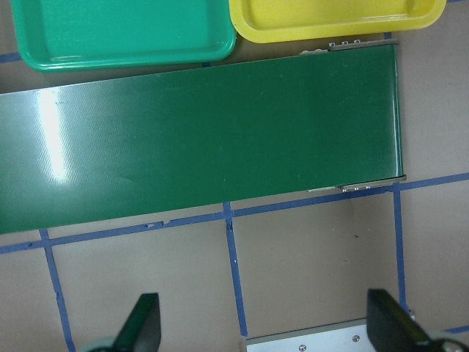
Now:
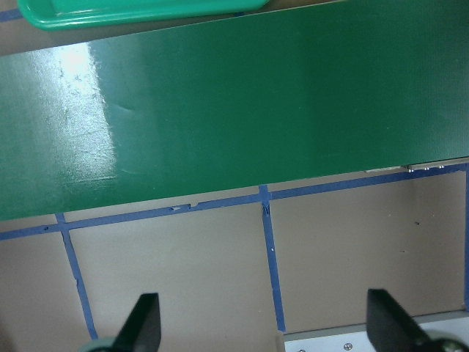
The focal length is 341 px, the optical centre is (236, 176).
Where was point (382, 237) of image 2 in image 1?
[328, 249]
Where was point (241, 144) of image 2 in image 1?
[206, 169]
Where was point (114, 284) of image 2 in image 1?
[92, 296]
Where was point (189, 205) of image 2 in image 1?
[162, 222]
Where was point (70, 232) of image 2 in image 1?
[53, 247]
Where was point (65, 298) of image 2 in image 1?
[45, 310]
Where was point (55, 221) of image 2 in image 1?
[39, 238]
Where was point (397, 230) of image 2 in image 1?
[340, 242]
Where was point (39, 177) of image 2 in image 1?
[31, 197]
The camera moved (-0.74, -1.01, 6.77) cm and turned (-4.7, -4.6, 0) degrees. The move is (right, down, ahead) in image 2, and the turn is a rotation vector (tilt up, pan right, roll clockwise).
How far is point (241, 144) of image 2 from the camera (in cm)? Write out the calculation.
In image 1: (206, 169)
Lens distortion: small
Without the rotation = (206, 169) rotated by (4.7, 4.6, 0) degrees = (233, 141)
Parallax in x = 233 - 241 = -8 px, too small to triangulate
Depth by eye: about 31.6 cm
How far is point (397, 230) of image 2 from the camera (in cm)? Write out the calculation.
In image 1: (340, 242)
Lens distortion: small
Without the rotation = (340, 242) rotated by (4.7, 4.6, 0) degrees = (369, 215)
Parallax in x = 369 - 397 = -28 px
Pixels from centre = 369 - 236 = 133 px
Depth = (focal length * move right - pixels from centre * move ahead) / parallax = (341 * (-0.74) - 133 * 6.77) / (-28) = (-252.34 - 900.41) / (-28) = -1152.75 / (-28) = 41.2 cm
